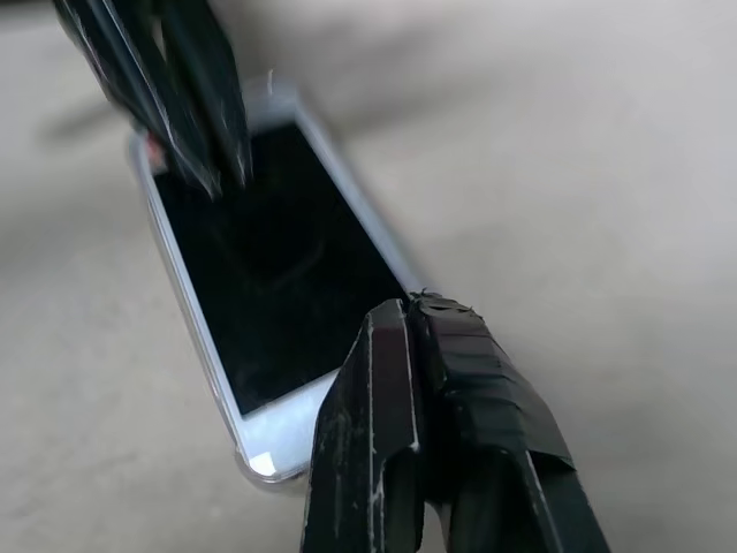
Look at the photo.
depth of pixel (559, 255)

128mm

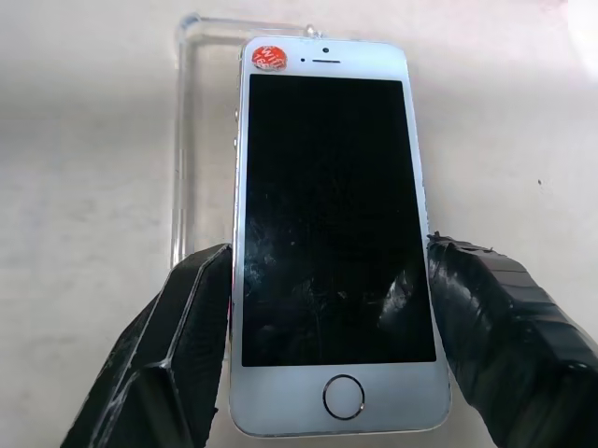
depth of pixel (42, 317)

105mm

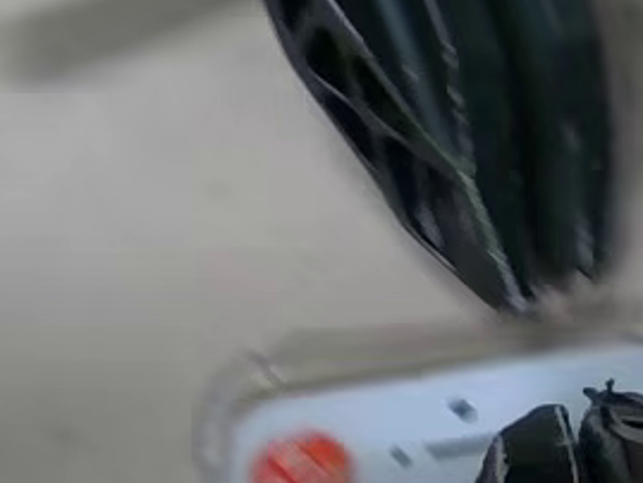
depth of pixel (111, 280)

118mm

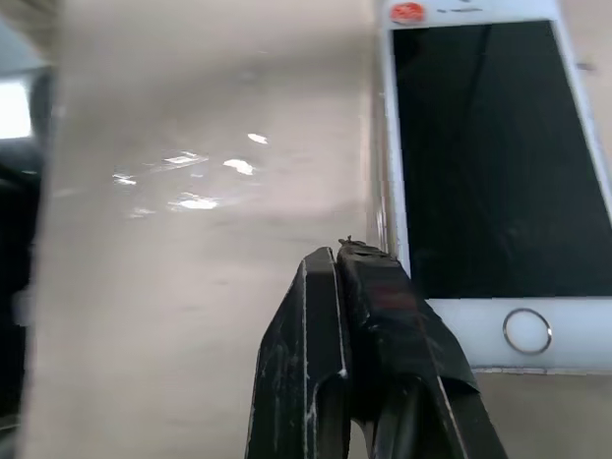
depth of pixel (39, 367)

105mm

